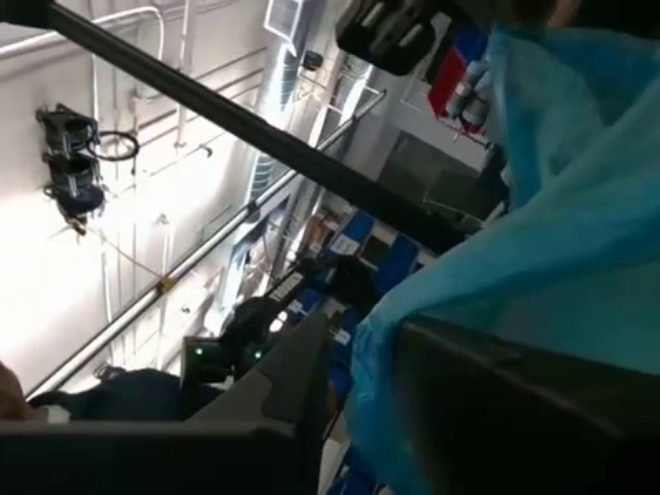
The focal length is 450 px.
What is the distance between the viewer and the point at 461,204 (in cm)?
290.8

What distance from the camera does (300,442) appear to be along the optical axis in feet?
0.205

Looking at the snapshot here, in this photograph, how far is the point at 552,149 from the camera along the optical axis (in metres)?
0.164

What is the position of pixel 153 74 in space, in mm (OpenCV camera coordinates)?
(-273, -266, 674)

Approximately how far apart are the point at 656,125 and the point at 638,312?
53mm

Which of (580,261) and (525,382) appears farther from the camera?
(580,261)

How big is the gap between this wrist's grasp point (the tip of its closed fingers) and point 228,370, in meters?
0.566

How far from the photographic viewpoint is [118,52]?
68.3cm

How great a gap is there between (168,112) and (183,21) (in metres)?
0.679

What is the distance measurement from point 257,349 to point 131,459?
0.623 meters

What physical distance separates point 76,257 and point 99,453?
3.721 meters

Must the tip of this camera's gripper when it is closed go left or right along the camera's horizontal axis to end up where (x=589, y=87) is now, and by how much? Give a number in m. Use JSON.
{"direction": "right", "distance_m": 0.090}

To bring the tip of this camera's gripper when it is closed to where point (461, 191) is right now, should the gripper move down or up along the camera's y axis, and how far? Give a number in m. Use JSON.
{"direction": "up", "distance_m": 0.385}

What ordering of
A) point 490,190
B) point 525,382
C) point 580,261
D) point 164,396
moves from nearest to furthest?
point 525,382 < point 580,261 < point 164,396 < point 490,190

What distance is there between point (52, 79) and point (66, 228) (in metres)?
1.064

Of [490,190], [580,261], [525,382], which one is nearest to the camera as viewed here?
[525,382]

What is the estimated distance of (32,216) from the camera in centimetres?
277.3

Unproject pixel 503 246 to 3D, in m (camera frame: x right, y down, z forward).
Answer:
(0.042, 0.000, 0.108)

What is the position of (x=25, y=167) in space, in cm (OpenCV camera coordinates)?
(-181.9, -48.0, 257.0)

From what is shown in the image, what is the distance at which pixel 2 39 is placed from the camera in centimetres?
209.5

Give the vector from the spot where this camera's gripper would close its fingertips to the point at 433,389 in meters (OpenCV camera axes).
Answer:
(0.011, 0.004, -0.035)

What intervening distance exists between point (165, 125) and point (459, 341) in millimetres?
3706

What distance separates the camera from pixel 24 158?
2538 mm

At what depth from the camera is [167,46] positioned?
2972mm

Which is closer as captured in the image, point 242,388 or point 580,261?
point 242,388

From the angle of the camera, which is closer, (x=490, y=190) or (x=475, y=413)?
(x=475, y=413)

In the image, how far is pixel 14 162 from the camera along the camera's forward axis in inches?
98.49
